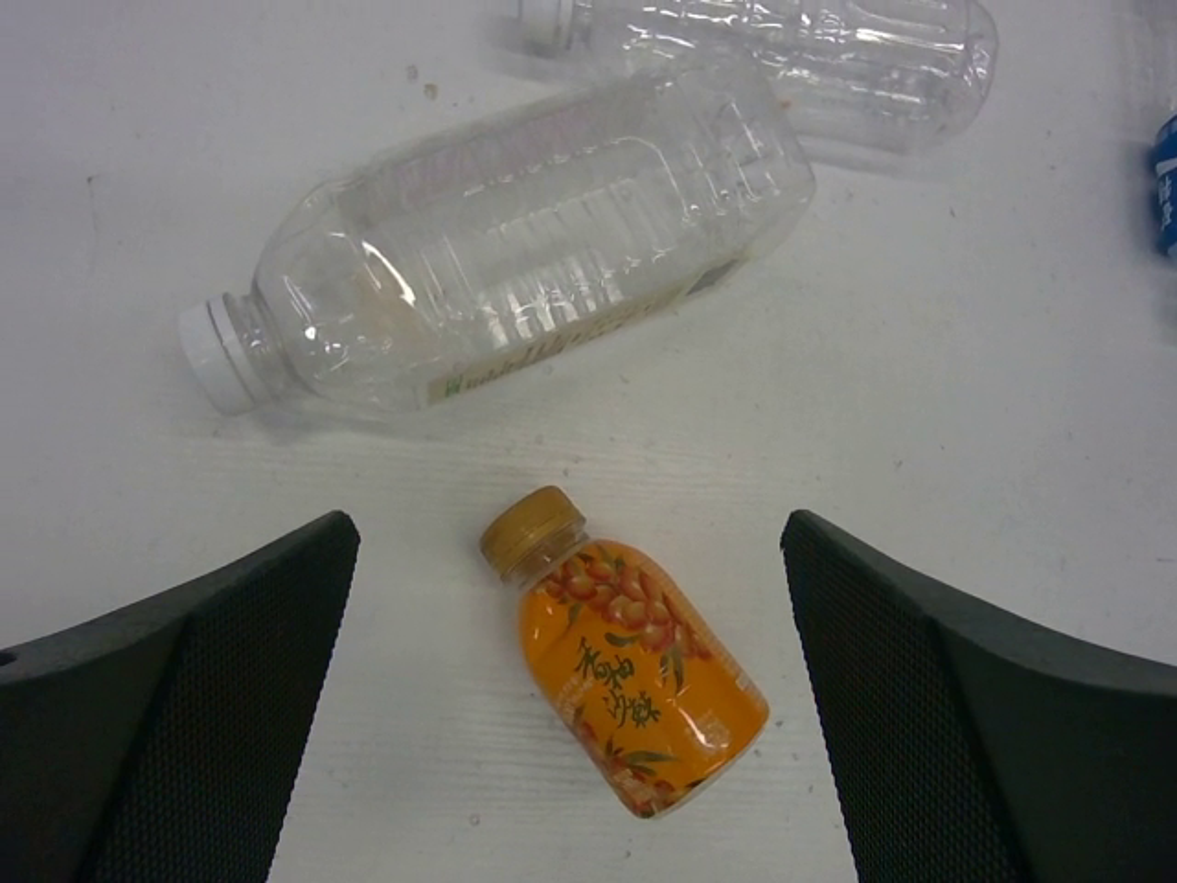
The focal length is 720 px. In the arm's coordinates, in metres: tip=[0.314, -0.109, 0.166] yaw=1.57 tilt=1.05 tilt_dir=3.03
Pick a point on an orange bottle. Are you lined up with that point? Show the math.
Orange bottle: at (622, 657)
Where the gripper would land if lowered straight down: (509, 577)
Error right in the picture ≈ 0.036 m
Error up in the picture ≈ -0.027 m
Picture right, in the arm's axes = (cos(yaw), sin(yaw)) = (cos(1.57), sin(1.57)) = (0.001, 1.000)
Picture up, in the arm's axes = (-sin(yaw), cos(yaw)) = (-1.000, 0.001)
Move = error right × picture right + error up × picture up = 0.036 × (0.001, 1.000) + (-0.027) × (-1.000, 0.001) = (0.027, 0.036) m
Target = tip + move = (0.314, -0.109) + (0.027, 0.036) = (0.341, -0.073) m
Distance to move = √(0.027² + 0.036²) = 0.045 m
Lined up (within 0.02 m)? 0.045 ≥ 0.02, so no
